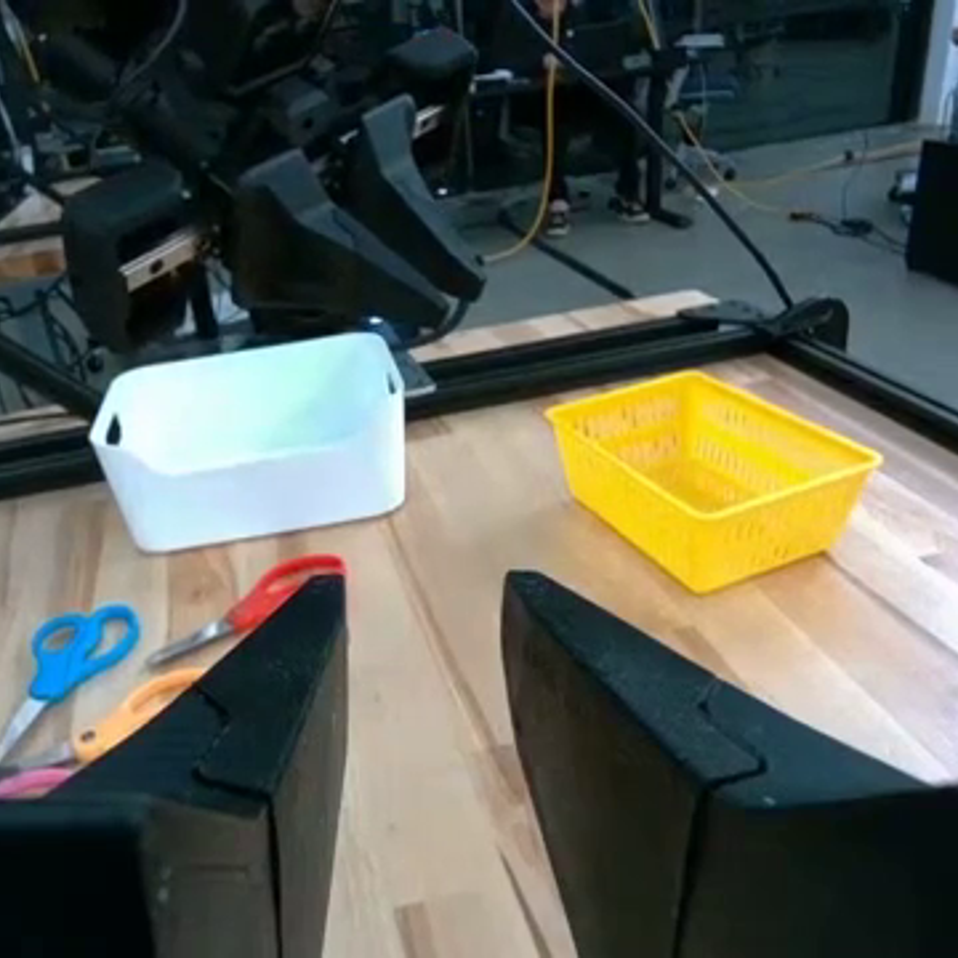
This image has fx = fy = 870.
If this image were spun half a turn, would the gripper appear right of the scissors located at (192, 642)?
No.
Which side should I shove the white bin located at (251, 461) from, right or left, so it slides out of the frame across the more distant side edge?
Left.
